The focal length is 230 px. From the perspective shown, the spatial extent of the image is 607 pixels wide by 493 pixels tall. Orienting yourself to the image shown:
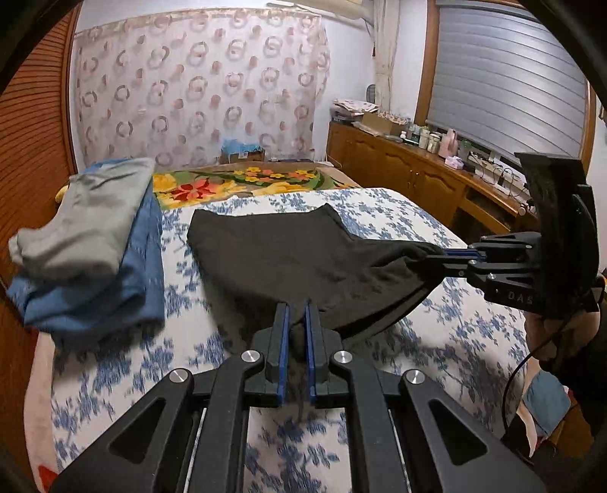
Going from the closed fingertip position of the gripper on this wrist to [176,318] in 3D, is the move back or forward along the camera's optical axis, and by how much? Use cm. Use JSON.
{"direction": "forward", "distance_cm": 7.7}

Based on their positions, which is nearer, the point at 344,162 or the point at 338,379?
the point at 338,379

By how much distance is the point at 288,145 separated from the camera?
198.7 cm

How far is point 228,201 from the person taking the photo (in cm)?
39.3

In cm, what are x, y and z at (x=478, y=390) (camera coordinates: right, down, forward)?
(19.3, 14.2, 16.3)

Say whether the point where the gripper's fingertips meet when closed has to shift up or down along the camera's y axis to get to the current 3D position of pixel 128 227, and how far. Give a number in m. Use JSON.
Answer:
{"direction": "up", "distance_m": 0.061}

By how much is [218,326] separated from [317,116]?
86.97 inches

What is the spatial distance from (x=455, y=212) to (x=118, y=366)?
1526 mm

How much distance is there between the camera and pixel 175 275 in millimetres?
251

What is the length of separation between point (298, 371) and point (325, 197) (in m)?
0.34

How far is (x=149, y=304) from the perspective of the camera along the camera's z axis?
0.602ft

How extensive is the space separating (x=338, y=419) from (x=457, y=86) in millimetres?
2087

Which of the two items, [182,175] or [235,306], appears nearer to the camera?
[235,306]

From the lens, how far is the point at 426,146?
1.46m

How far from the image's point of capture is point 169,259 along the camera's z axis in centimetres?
26.9

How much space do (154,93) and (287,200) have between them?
1.77 metres

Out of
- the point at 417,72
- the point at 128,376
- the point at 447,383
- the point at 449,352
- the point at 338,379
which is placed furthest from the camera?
the point at 417,72

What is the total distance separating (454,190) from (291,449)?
144.6 centimetres

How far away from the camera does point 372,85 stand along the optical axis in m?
1.75

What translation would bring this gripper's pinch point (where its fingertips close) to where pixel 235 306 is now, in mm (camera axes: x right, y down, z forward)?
(-62, 15, 99)

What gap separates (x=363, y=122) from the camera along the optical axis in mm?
1669

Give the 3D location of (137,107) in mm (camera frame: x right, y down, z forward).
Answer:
(-1237, -1156, 1229)

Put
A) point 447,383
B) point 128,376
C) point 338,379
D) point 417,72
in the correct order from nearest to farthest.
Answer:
1. point 338,379
2. point 128,376
3. point 447,383
4. point 417,72

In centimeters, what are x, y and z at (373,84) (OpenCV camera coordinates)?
(74.9, -168.1, 175.3)

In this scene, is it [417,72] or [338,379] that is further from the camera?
[417,72]

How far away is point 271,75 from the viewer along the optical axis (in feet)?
4.97

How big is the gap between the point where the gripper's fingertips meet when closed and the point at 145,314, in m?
0.14
